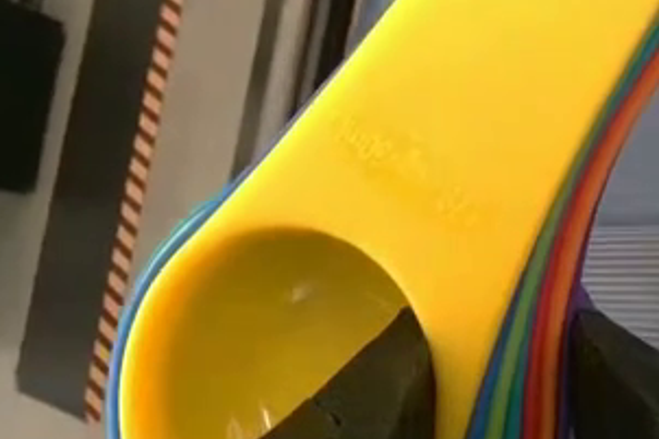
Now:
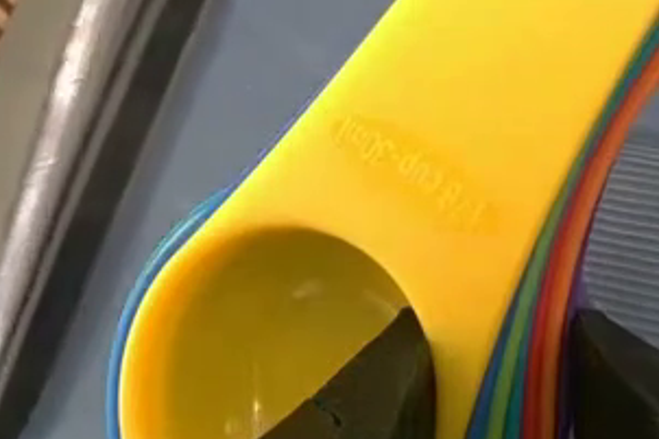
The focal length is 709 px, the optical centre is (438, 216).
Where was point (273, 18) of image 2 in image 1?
hidden
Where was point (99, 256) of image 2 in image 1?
hidden
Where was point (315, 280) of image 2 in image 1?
moved
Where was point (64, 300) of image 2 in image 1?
hidden
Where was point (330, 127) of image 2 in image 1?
moved
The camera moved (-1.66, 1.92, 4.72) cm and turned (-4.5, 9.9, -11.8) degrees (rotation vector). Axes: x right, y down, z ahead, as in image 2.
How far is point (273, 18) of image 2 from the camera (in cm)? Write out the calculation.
Match in image 1: hidden, so can't triangulate
Estimated depth ≈ 28.4 cm
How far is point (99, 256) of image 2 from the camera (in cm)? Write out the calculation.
Match in image 1: hidden, so can't triangulate
Estimated depth ≈ 29.3 cm
